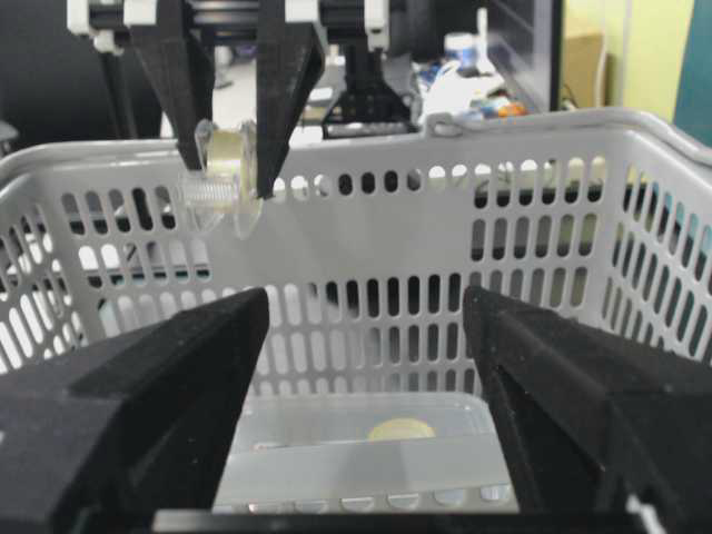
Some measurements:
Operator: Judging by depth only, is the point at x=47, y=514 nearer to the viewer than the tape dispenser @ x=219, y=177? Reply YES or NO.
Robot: YES
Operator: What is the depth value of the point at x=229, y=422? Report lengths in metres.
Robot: 0.131
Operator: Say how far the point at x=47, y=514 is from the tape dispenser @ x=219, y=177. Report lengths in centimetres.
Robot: 18.6
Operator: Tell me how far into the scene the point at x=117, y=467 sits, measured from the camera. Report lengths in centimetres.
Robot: 8.3
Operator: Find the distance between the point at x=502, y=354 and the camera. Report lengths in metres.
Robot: 0.127
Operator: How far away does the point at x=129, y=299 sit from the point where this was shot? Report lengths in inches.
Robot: 17.3
